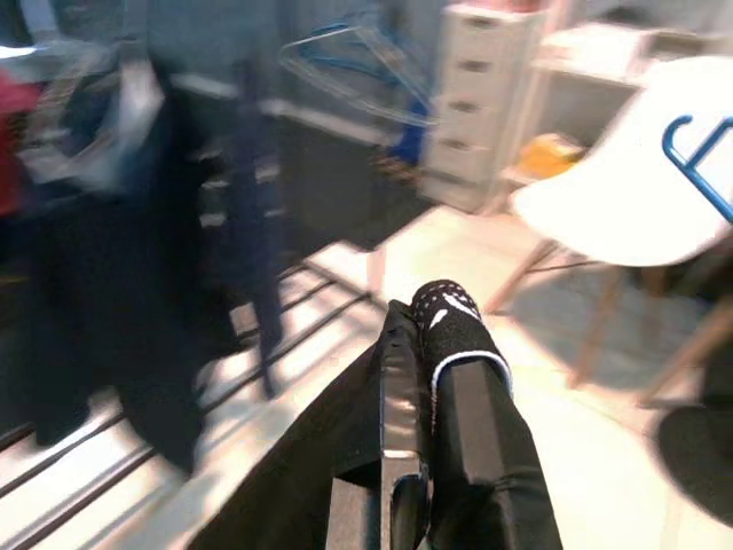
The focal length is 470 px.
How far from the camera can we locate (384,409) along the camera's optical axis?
6.7cm

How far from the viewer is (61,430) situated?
0.568m

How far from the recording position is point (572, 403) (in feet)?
3.589

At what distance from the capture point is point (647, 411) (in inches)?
43.23

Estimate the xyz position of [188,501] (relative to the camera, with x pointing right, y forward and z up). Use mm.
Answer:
(-338, 859, -422)

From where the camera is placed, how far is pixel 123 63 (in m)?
0.485

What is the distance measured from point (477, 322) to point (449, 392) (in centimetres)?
2.3

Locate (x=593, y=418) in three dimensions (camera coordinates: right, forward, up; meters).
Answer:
(0.513, 1.067, -0.334)

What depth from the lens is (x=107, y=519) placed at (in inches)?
32.31

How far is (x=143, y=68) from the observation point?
1.612 feet

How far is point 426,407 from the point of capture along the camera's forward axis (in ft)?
0.224

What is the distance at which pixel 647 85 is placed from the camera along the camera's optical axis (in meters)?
1.093

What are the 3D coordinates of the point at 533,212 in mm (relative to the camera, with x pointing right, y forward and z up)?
(357, 1023, 134)

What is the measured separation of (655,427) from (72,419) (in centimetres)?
114.2

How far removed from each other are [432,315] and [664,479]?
1.123 m

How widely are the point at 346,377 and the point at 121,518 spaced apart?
96.3 centimetres

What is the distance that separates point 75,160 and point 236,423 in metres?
0.694
